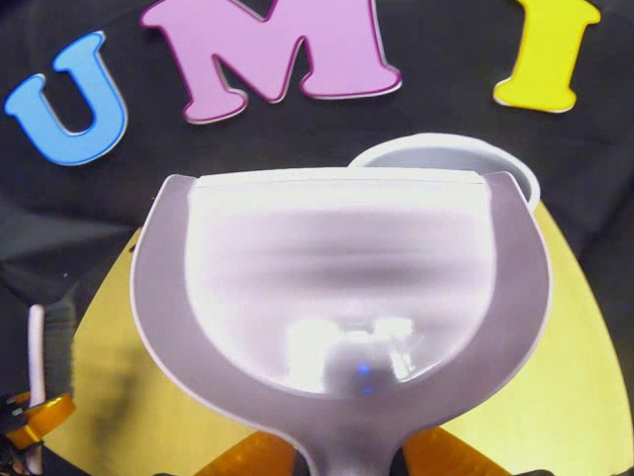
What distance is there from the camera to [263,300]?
162mm

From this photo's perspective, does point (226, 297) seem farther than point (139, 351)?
No

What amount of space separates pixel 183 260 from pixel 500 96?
1.872 ft

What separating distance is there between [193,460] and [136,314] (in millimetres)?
379

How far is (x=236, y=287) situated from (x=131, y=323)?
523mm

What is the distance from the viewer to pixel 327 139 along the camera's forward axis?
593mm

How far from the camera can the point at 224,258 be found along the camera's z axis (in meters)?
0.171

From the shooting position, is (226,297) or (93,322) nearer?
(226,297)

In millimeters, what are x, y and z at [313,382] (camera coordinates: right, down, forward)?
(-3, 81, 142)

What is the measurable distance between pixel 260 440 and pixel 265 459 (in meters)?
0.015

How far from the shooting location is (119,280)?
0.637m

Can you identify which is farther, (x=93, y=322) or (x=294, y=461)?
(x=93, y=322)

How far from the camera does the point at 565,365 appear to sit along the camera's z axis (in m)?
0.326

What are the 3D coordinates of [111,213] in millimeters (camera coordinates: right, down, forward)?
(-614, -101, 799)

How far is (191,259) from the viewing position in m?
0.172

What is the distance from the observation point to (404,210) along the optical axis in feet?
0.553

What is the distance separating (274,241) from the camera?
17.1 centimetres
